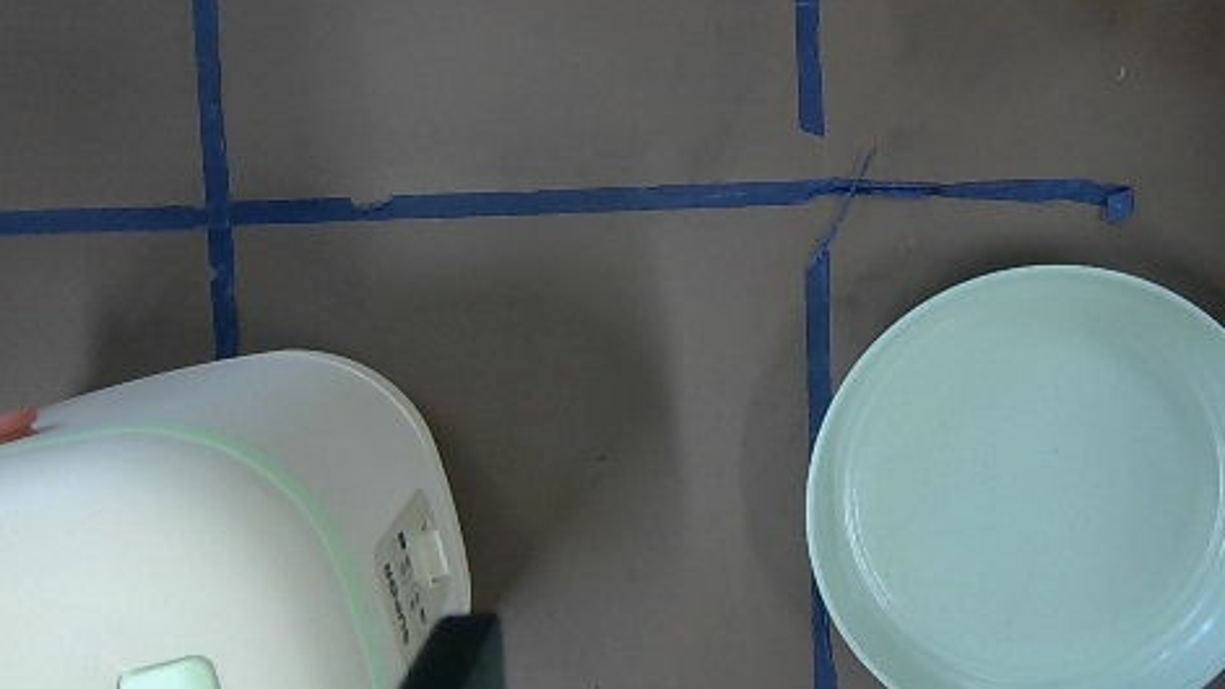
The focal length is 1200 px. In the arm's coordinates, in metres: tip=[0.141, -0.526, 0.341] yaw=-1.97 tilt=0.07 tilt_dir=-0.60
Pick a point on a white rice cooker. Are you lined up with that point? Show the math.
White rice cooker: pixel (222, 539)
Going straight down, the gripper lands at: (794, 317)
Gap right in the picture: about -0.160 m
Gap up in the picture: about -0.036 m
Picture right, in the arm's axes = (cos(yaw), sin(yaw)) = (cos(-1.97), sin(-1.97)) = (-0.389, -0.921)
Picture up, in the arm's axes = (-sin(yaw), cos(yaw)) = (0.921, -0.389)
Move = gap right * picture right + gap up * picture up = -0.160 * (-0.389, -0.921) + (-0.036) * (0.921, -0.389) = (0.029, 0.161) m
Goal = tip + move = (0.141, -0.526) + (0.029, 0.161) = (0.170, -0.365) m
Distance to move = sqrt(0.029^2 + 0.161^2) = 0.164 m
Lined up (within 0.02 m)? 0.164 >= 0.02, so no
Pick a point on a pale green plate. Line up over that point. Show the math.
Pale green plate: pixel (1052, 500)
Going straight down, the gripper lands at: (794, 317)
Gap right in the picture: about 0.106 m
Gap up in the picture: about -0.078 m
Picture right, in the arm's axes = (cos(yaw), sin(yaw)) = (cos(-1.97), sin(-1.97)) = (-0.389, -0.921)
Picture up, in the arm's axes = (-sin(yaw), cos(yaw)) = (0.921, -0.389)
Move = gap right * picture right + gap up * picture up = 0.106 * (-0.389, -0.921) + (-0.078) * (0.921, -0.389) = (-0.113, -0.067) m
Goal = tip + move = (0.141, -0.526) + (-0.113, -0.067) = (0.028, -0.593) m
Distance to move = sqrt((-0.113)^2 + (-0.067)^2) = 0.131 m
Lined up to begin with (within 0.02 m)? 0.131 >= 0.02, so no
